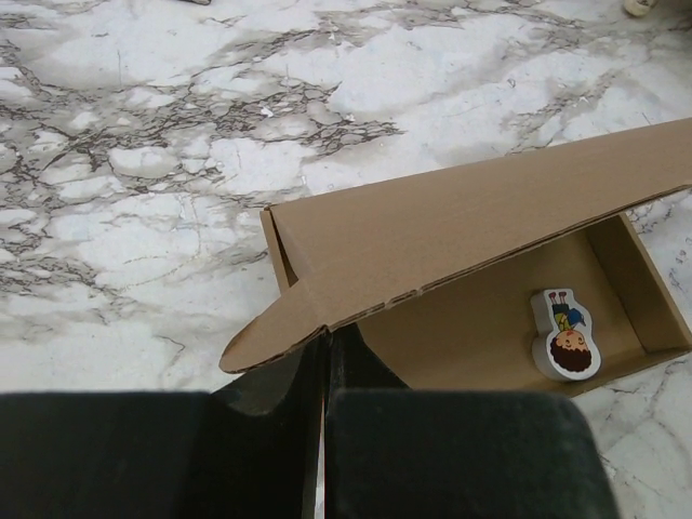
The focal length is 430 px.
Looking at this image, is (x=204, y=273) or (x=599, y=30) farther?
(x=599, y=30)

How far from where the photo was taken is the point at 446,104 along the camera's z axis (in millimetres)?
302

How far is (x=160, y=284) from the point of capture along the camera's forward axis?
0.749ft

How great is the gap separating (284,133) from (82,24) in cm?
16.2

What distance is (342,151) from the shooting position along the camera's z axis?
0.275 m

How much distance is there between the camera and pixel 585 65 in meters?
0.336

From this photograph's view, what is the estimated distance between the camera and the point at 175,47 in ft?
0.953

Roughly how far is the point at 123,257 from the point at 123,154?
6.9 cm

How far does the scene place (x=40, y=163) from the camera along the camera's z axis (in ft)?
0.806

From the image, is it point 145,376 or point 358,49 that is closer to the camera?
point 145,376

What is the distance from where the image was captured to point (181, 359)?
0.707ft

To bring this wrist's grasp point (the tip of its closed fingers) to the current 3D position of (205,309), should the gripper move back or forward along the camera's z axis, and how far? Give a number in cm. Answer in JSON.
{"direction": "forward", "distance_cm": 7.7}

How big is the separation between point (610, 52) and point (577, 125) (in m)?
0.093

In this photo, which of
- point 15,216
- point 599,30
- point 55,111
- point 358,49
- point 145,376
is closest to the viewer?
point 145,376

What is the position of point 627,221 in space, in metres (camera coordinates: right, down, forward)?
(0.161, -0.026, 0.243)

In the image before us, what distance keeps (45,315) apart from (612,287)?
0.319 m

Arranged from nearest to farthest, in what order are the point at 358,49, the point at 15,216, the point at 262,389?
the point at 262,389, the point at 15,216, the point at 358,49

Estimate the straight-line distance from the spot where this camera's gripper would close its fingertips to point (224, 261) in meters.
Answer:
0.111

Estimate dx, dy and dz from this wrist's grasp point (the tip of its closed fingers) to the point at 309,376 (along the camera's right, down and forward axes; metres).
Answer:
(-0.001, 0.004, -0.062)

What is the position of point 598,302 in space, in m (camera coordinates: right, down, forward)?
(0.149, 0.022, 0.253)

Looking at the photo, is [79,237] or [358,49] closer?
[79,237]

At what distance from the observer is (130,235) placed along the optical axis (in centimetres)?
23.6

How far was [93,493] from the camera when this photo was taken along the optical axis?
29mm

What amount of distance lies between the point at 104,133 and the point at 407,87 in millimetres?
203

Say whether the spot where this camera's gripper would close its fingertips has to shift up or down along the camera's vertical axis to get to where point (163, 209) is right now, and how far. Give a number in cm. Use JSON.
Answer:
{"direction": "up", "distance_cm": 5.1}

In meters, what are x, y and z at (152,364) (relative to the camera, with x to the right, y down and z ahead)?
(-0.099, 0.050, 0.213)

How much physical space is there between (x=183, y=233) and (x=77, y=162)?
79 mm
